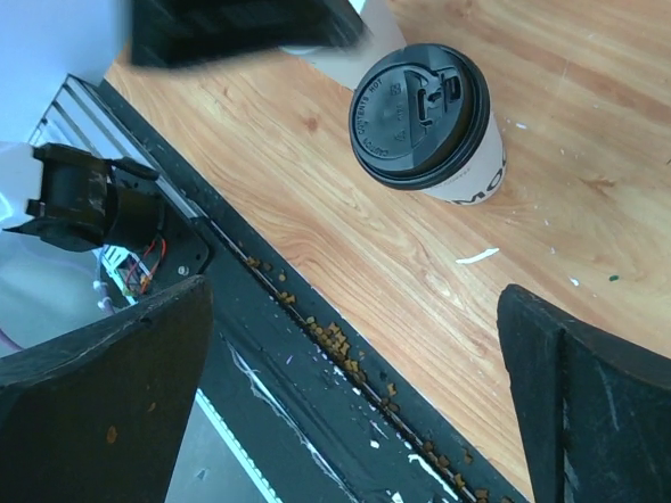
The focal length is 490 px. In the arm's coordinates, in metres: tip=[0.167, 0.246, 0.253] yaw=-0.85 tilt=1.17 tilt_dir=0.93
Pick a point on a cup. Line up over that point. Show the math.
Cup: at (426, 140)
Spot straight below the gripper: (510, 325)
Error right in the image ≈ -0.014 m
Error up in the image ≈ 0.096 m
Image right, in the arm's axes = (cos(yaw), sin(yaw)) = (cos(-0.85), sin(-0.85)) = (0.660, -0.751)
Image up, in the arm's axes = (-sin(yaw), cos(yaw)) = (0.751, 0.660)
Move = error right × image right + error up × image up = -0.014 × (0.660, -0.751) + 0.096 × (0.751, 0.660) = (0.063, 0.074) m
New position = tip + move = (0.167, 0.246) + (0.063, 0.074) = (0.230, 0.320) m
Length of the move = √(0.063² + 0.074²) = 0.097 m
Already lined up (within 0.02 m)? 0.097 ≥ 0.02, so no
